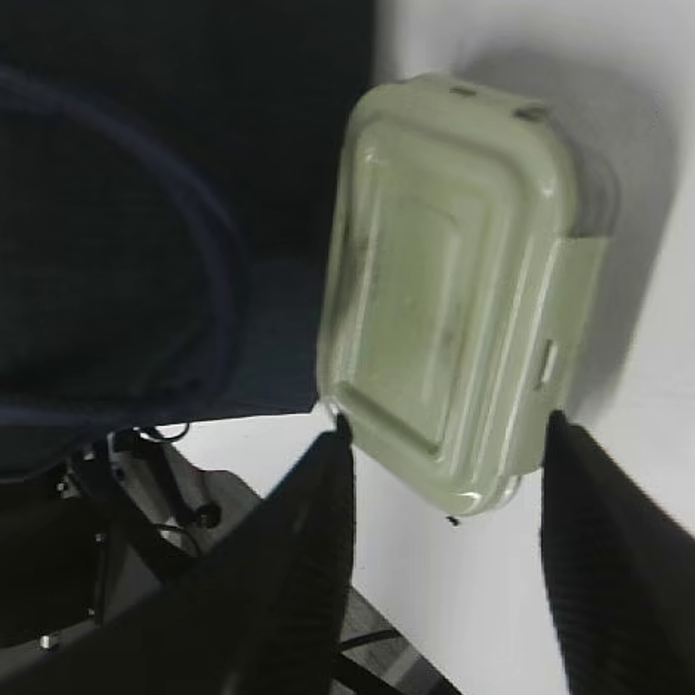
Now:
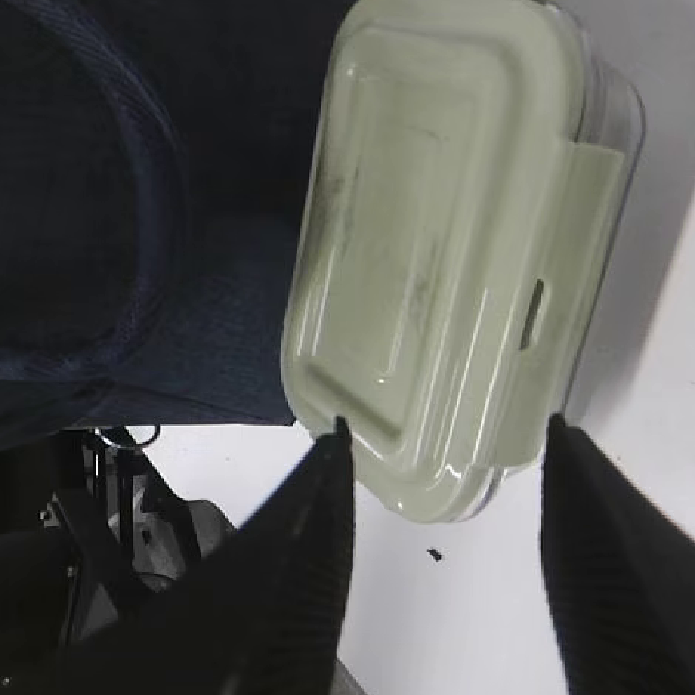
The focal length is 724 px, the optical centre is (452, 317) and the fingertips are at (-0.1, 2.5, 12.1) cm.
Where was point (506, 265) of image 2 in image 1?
[521, 328]
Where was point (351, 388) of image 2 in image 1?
[390, 410]
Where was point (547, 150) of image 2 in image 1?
[551, 244]
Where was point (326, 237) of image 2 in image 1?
[356, 286]
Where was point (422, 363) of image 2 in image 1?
[453, 398]
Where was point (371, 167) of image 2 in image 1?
[394, 234]
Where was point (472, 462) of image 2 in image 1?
[499, 473]
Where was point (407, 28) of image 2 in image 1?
[420, 129]
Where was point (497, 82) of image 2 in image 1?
[504, 184]
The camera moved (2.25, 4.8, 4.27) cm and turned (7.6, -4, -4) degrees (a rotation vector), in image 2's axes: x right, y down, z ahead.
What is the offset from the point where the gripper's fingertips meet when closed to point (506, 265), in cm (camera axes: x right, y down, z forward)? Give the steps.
Match in image 1: (521, 328)
Lens distortion: small
Corrected for the turn = (521, 328) rotated by (-7.6, 4, 4) degrees = (569, 432)
Parallax in y = 432 - 265 = 167 px
Pixels from centre = 432 - 317 = 115 px
Depth = (focal length * move down - pixels from centre * move ahead) / parallax = (724 * 4.8 - 115 * 4.27) / 167 = (3475.2 - 491.05) / 167 = 2984.15 / 167 = 17.9 cm
Right of the camera = (x - centre x) * depth / focal length = (506 - 452) * 17.9 / 724 = 1.3 cm
Down from the camera = (y - centre y) * depth / focal length = (265 - 317) * 17.9 / 724 = -1.3 cm
From the fingertips = (right, down, depth) - fingertips = (1.3, -1.3, 17.9) - (-0.1, 2.5, 12.1) = (1.4, -3.8, 5.8) cm
Is that point where the fingertips would close? no
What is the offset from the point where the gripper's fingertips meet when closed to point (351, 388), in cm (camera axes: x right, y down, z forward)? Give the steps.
Match in image 1: (390, 410)
Lens distortion: small
Corrected for the turn = (390, 410) rotated by (-7.6, 4, 4) degrees = (430, 506)
Parallax in y = 506 - 388 = 118 px
Pixels from centre = 506 - 317 = 189 px
Depth = (focal length * move down - pixels from centre * move ahead) / parallax = (724 * 4.8 - 189 * 4.27) / 118 = (3475.2 - 807.03) / 118 = 2668.17 / 118 = 22.6 cm
Right of the camera = (x - centre x) * depth / focal length = (351 - 452) * 22.6 / 724 = -3.2 cm
Down from the camera = (y - centre y) * depth / focal length = (388 - 317) * 22.6 / 724 = 2.2 cm
From the fingertips = (right, down, depth) - fingertips = (-3.2, 2.2, 22.6) - (-0.1, 2.5, 12.1) = (-3.1, -0.3, 10.5) cm
Is that point where the fingertips would close? no
